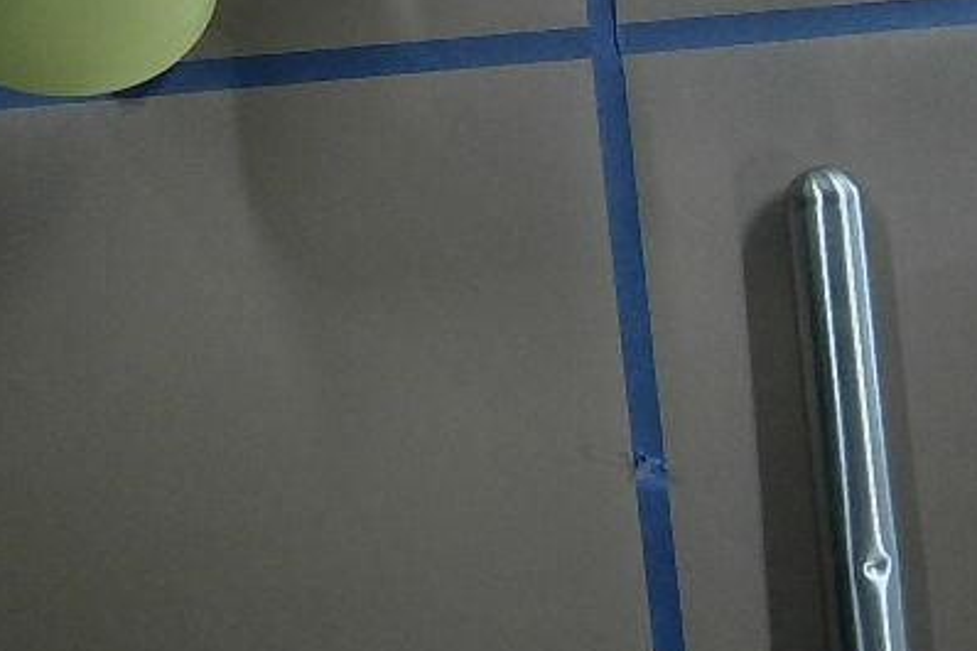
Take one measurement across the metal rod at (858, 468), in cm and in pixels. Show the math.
True size ~ 1.9 cm
Endpoints: (825, 472), (888, 465)
Size in pixels = sqrt((888 - 825)**2 + (472 - 465)**2) = 63 px
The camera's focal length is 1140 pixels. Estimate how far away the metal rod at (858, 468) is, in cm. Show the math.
Distance = focal length * true size / size in pixels = 1140 * 1.9 / 63 = 34.4 cm
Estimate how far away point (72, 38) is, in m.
0.239
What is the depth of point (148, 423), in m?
0.341
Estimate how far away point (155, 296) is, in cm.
34.3
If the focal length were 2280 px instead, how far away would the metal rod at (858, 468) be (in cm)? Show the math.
Distance = focal length * true size / size in pixels = 2280 * 1.9 / 63 = 68.8 cm
